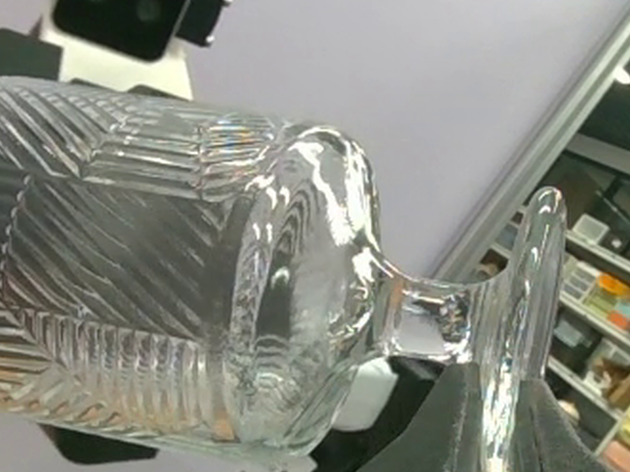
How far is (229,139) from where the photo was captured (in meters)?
0.150

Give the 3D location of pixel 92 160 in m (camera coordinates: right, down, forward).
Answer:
(-0.036, -0.012, 0.151)

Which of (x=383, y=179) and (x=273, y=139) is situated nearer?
(x=273, y=139)

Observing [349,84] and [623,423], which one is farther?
[623,423]

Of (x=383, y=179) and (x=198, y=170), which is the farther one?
(x=383, y=179)

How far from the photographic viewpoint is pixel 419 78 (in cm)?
84.2

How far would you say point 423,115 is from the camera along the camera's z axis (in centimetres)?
85.7

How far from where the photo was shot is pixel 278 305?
13.9 centimetres

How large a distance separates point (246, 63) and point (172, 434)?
668 mm

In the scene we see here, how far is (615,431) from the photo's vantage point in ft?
14.038

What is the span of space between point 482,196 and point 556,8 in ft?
0.716

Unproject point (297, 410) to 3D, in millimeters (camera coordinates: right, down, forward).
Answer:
(-3, 30, 145)

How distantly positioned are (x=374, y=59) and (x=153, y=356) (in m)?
0.712

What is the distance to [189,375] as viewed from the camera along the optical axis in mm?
142

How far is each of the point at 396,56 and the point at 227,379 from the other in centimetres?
72.5

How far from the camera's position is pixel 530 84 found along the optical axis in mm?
882

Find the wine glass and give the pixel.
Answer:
[115,276]

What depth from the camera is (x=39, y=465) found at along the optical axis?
2.779 feet
